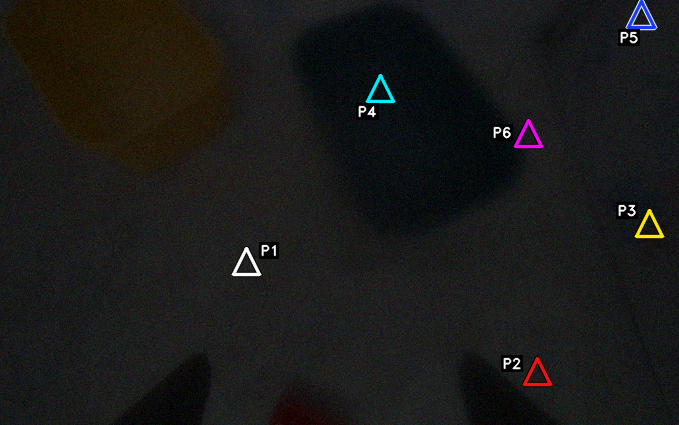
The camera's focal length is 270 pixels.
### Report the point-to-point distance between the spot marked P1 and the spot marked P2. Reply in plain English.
The distance is about 28.9 cm.

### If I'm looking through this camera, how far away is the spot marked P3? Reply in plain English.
Around 31.1 cm.

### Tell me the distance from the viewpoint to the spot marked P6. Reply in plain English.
I'd say 33.5 cm.

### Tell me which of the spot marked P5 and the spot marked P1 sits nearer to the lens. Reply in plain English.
The spot marked P1 sits closer.

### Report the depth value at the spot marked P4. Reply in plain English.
Its depth is about 34.6 cm.

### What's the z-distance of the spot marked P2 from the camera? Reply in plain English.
It's about 24.1 cm away.

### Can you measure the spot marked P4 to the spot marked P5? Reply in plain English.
The distance is about 31.7 cm.

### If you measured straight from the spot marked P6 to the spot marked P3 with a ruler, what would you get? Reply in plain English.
Approximately 16.2 cm.

